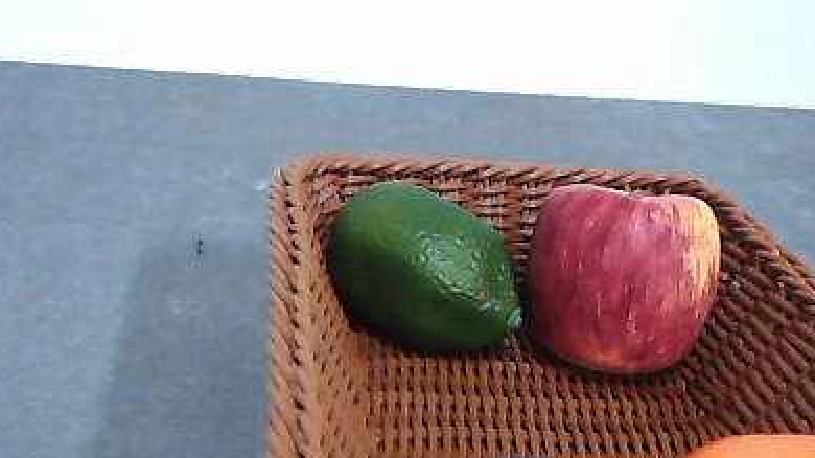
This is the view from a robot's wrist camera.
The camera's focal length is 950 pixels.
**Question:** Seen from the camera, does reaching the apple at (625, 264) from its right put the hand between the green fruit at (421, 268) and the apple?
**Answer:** No.

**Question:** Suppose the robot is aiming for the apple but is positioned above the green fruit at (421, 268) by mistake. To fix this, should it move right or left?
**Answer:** Right.

